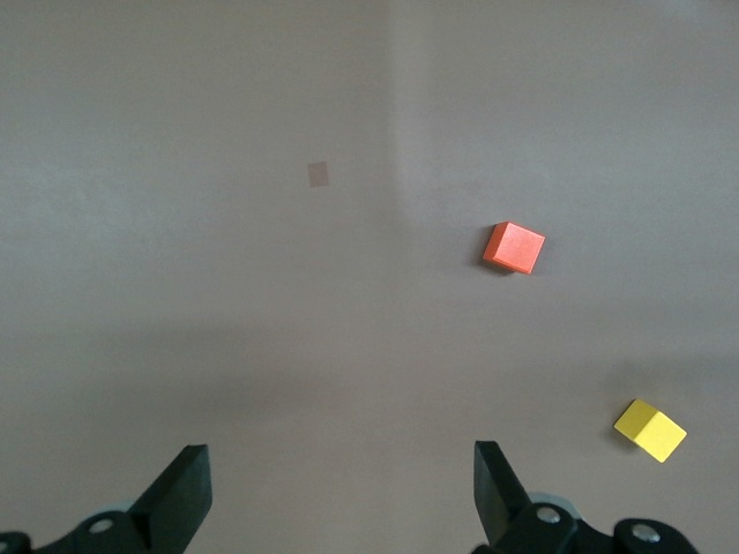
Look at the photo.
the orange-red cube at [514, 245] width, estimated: 6 cm
